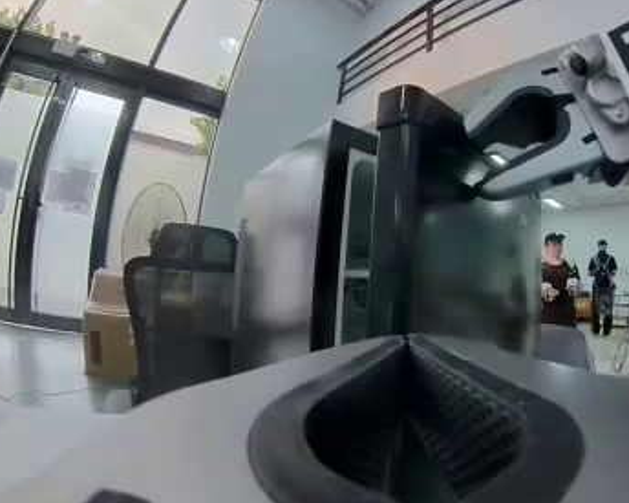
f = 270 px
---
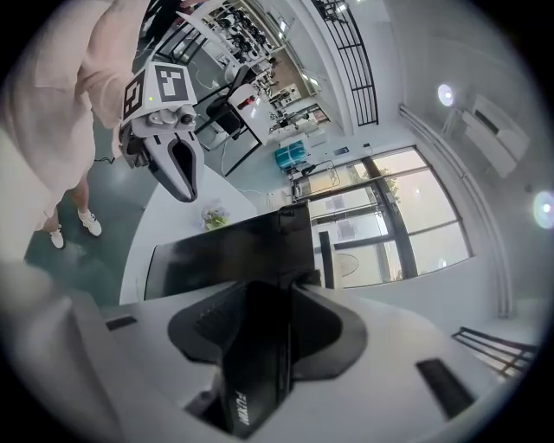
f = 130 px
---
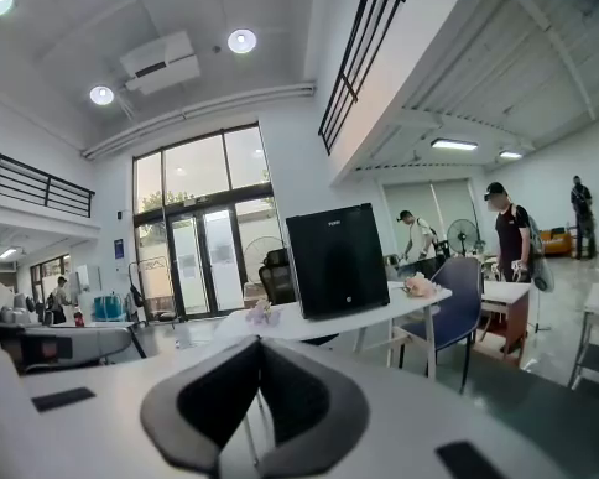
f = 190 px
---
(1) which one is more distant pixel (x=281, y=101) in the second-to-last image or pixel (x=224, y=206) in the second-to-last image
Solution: Pixel (x=281, y=101) in the second-to-last image.
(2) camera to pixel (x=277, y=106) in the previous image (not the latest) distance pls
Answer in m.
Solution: 5.69 meters.
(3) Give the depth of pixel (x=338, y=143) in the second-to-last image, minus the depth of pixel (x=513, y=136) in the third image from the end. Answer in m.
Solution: 3.58 meters.
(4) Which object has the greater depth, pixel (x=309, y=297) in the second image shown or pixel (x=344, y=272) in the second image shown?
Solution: Pixel (x=344, y=272) in the second image shown.
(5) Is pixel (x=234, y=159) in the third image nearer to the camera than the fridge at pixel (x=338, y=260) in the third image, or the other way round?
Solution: The fridge at pixel (x=338, y=260) in the third image.
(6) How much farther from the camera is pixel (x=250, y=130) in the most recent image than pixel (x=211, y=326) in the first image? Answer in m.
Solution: 3.15 meters.
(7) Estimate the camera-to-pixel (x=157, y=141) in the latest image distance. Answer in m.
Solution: 3.61 meters.
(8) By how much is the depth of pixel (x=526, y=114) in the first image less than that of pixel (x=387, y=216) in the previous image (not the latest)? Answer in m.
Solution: 2.34 meters.
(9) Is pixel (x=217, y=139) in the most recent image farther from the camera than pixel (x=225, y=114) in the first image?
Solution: Yes.
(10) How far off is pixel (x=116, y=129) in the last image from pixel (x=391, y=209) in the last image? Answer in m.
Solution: 7.40 meters.
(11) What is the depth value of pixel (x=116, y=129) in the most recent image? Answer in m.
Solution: 3.12 meters.
